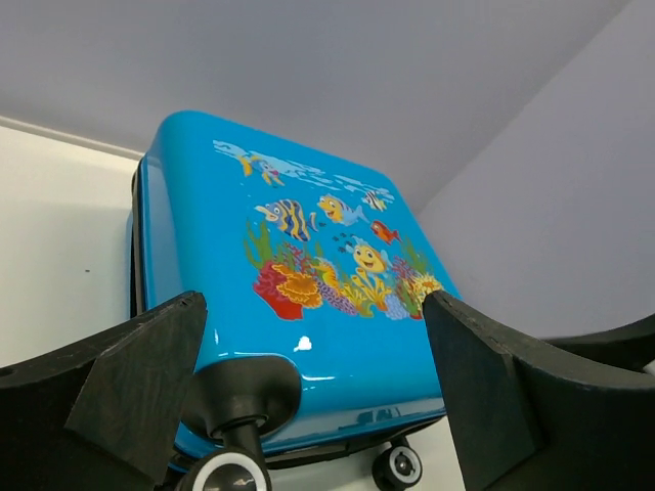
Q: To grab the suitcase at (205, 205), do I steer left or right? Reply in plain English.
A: Left, I think.
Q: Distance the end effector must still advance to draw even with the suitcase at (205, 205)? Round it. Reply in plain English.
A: Around 18 centimetres forward.
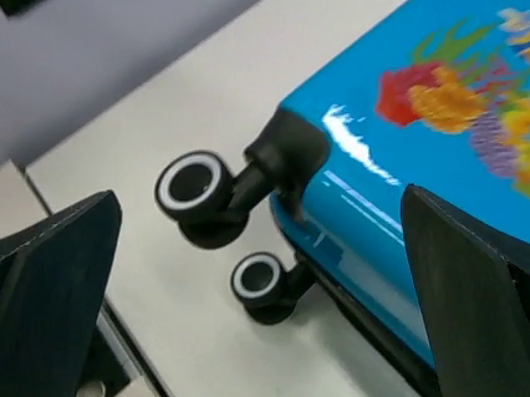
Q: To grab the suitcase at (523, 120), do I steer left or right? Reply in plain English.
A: Right, I think.
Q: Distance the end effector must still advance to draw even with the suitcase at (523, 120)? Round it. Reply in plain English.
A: Around 12 centimetres forward.
